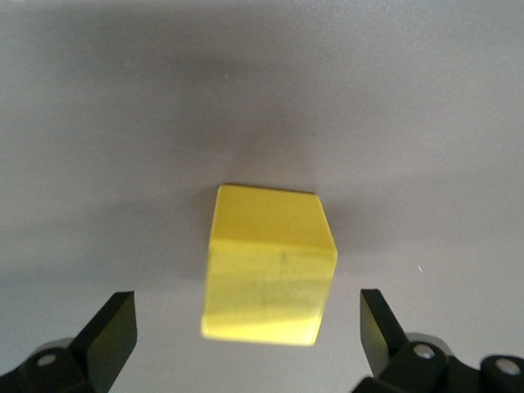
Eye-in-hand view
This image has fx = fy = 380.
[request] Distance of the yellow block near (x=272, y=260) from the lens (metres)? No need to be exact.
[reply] around 0.14 metres
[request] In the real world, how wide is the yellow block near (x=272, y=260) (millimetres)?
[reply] around 46 millimetres
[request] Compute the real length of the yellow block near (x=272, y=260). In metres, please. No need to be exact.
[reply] around 0.07 metres
